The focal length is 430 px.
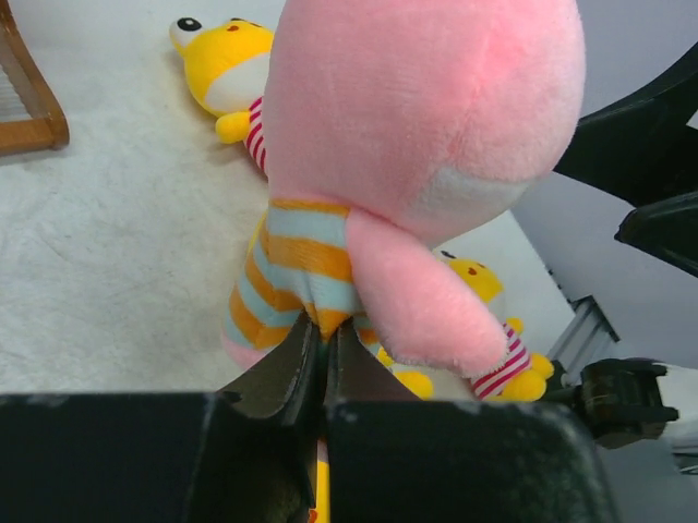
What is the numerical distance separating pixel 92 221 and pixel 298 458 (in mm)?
352

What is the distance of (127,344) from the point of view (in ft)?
1.07

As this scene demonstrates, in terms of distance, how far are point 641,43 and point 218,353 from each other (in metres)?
0.70

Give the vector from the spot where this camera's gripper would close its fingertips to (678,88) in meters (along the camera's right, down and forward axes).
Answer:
(0.176, -0.109, 0.069)

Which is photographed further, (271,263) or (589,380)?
(589,380)

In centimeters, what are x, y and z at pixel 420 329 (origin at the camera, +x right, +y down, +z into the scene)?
(1.8, 1.6, 10.7)

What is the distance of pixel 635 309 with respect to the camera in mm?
722

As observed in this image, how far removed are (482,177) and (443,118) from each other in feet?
0.06

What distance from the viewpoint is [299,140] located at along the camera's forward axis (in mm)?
115

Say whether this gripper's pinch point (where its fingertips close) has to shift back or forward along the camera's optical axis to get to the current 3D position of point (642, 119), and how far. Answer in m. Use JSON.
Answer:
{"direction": "forward", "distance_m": 0.076}

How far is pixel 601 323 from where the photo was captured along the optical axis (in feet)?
2.42

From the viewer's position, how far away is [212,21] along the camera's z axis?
521 mm

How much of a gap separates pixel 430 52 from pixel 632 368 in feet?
1.58

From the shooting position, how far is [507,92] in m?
0.10

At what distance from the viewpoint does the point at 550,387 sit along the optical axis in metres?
0.55

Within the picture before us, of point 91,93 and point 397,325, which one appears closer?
point 397,325

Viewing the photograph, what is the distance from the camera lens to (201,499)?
0.113 feet

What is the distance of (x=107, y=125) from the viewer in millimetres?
389

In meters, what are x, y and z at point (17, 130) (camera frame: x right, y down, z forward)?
(-0.248, -0.103, 0.320)

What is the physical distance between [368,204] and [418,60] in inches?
1.46

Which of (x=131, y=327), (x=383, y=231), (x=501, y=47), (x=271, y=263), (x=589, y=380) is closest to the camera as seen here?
(x=501, y=47)

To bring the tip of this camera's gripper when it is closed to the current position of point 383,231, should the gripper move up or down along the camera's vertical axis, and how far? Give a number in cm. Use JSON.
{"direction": "up", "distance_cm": 2.6}

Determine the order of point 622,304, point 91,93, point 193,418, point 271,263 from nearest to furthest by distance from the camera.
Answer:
point 193,418
point 271,263
point 91,93
point 622,304

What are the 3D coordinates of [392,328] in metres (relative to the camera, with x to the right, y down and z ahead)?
(0.012, 0.016, 0.110)

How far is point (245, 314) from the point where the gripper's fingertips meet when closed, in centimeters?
3.7

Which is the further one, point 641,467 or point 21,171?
point 641,467

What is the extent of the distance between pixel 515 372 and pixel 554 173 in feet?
1.41
